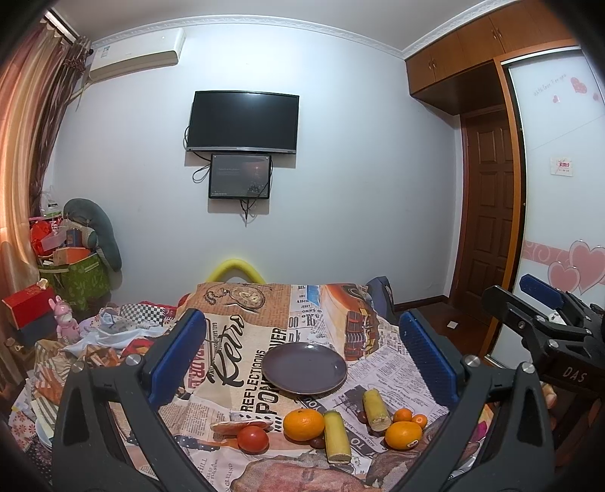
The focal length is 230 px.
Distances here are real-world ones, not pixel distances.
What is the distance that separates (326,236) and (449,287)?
1540 millimetres

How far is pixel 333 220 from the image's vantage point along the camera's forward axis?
1682mm

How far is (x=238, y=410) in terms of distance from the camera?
13.42 inches

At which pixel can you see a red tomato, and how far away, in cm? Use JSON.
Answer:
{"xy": [252, 439], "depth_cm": 24.6}

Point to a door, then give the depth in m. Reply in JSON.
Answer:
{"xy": [488, 212], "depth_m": 1.611}

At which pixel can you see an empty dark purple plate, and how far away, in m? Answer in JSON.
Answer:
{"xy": [304, 367], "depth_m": 0.489}

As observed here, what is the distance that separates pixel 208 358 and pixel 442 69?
88.12 inches

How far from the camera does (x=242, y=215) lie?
4.953ft

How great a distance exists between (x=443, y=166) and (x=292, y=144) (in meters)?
1.52

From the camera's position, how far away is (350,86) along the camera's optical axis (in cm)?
152.5

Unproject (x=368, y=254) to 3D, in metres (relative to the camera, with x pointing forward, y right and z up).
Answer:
(1.814, 0.524, -0.090)

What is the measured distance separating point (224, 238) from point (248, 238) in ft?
0.54

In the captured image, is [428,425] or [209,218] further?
[209,218]

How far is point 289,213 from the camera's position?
159.1cm

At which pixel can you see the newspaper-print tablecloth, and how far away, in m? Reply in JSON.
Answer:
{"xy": [390, 371], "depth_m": 0.472}

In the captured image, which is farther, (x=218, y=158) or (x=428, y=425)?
(x=218, y=158)

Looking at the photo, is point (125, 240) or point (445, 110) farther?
point (445, 110)

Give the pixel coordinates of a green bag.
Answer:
(76,276)

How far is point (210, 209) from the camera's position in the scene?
1.44 meters

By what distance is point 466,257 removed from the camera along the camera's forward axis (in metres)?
1.88

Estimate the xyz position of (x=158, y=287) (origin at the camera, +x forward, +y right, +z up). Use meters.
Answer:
(1.419, -1.041, -0.315)

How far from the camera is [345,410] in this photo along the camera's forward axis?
35.8 cm
